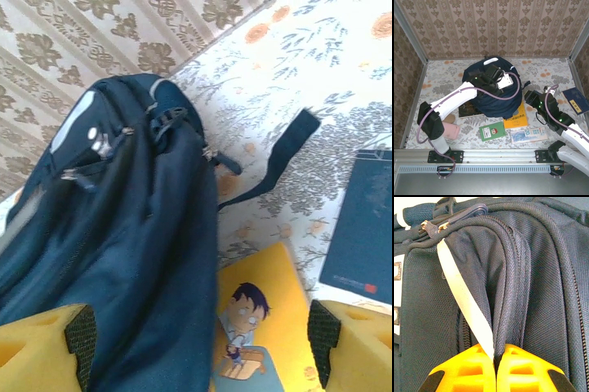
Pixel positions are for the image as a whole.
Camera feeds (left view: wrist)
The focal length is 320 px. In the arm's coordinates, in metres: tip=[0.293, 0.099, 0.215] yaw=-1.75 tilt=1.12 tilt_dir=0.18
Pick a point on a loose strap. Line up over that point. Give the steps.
Loose strap: pixel (278, 159)
Spot straight below the gripper: (362, 361)
Offset right in the image ≈ -0.032 m
Offset up in the image ≈ 0.199 m
Image right, in the arm's axes = (cos(yaw), sin(yaw)) = (cos(-1.75), sin(-1.75)) = (-0.178, -0.984)
Image up, in the arm's axes = (-sin(yaw), cos(yaw)) = (0.984, -0.178)
Move = offset right × image right + offset up × image up = -0.032 × (-0.178, -0.984) + 0.199 × (0.984, -0.178) = (0.202, -0.004) m
Goal = tip + move = (0.293, 0.099) + (0.202, -0.004) = (0.495, 0.095) m
Length of the move = √(0.202² + (-0.004)²) = 0.202 m
Lined up before the move (within 0.02 m)? 0.202 ≥ 0.02, so no
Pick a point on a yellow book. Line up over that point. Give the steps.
Yellow book: pixel (261, 326)
Spot straight below the gripper: (362, 361)
Offset right in the image ≈ -0.071 m
Offset up in the image ≈ 0.031 m
Image right, in the arm's axes = (cos(yaw), sin(yaw)) = (cos(-1.75), sin(-1.75)) = (-0.178, -0.984)
Image up, in the arm's axes = (-sin(yaw), cos(yaw)) = (0.984, -0.178)
Move = offset right × image right + offset up × image up = -0.071 × (-0.178, -0.984) + 0.031 × (0.984, -0.178) = (0.043, 0.064) m
Goal = tip + move = (0.293, 0.099) + (0.043, 0.064) = (0.336, 0.163) m
Length of the move = √(0.043² + 0.064²) = 0.077 m
Lined up before the move (within 0.02 m)? 0.077 ≥ 0.02, so no
